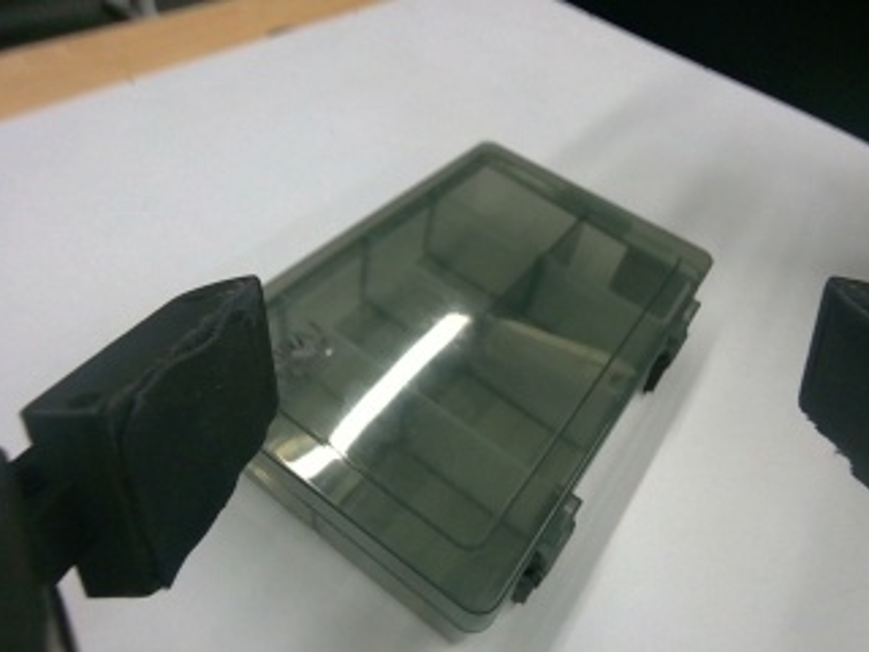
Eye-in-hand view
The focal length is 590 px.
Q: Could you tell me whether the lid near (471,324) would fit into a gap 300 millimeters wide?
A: Yes.
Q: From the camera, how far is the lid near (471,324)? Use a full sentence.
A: The z-distance from the camera to the lid near (471,324) is 9.7 inches.
